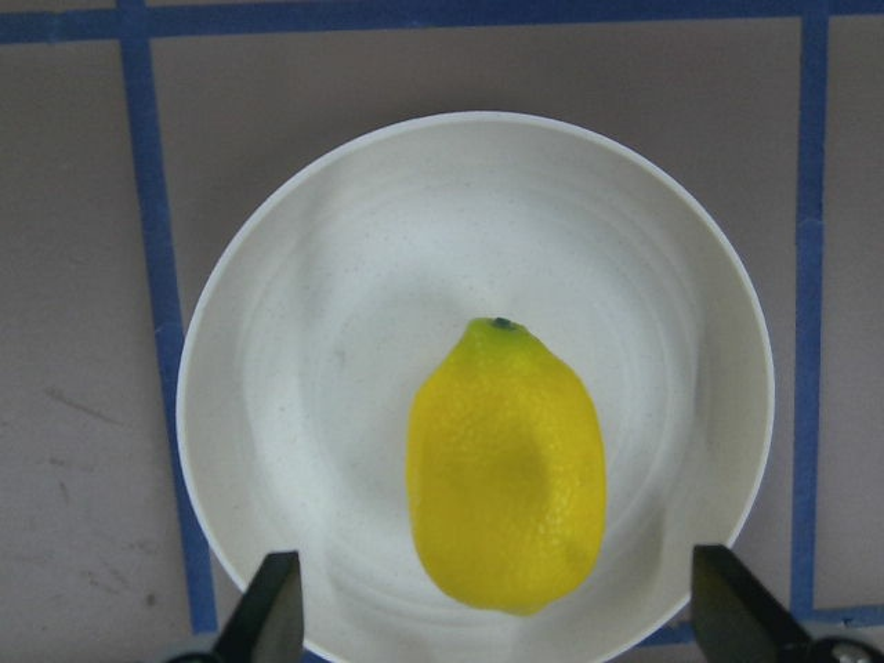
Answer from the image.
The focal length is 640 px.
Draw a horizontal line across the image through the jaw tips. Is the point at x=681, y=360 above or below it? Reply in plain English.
In the image, the point at x=681, y=360 is above the jaw tips.

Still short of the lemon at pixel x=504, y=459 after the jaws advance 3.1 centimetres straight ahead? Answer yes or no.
No

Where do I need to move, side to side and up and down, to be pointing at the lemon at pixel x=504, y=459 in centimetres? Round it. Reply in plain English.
0 centimetres to the right and 2 centimetres up in the gripper's own frame.

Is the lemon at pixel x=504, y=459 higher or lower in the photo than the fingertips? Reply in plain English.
The lemon at pixel x=504, y=459 is higher in the photo.

